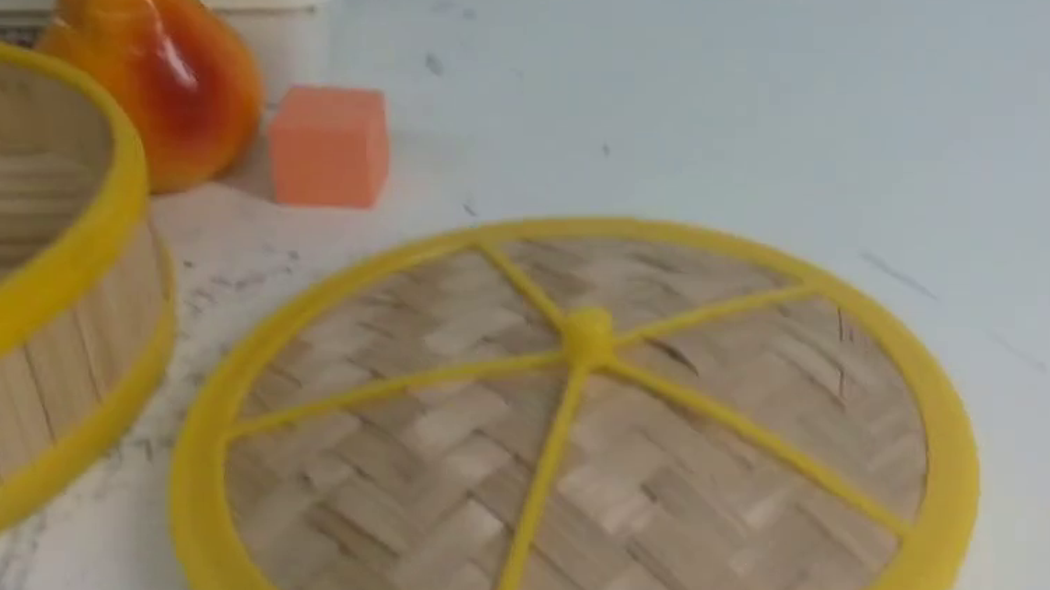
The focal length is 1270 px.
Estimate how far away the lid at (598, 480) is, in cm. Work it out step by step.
Real size: about 21.4 cm
Edges: (174, 480), (976, 480)
Size in pixels = 976 - 174 = 802 px
Distance from the camera = focal length * real size / size in pixels = 1270 * 21.4 / 802 = 33.9 cm
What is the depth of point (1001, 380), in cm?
41.3
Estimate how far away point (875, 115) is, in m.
0.57
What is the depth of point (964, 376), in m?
0.42
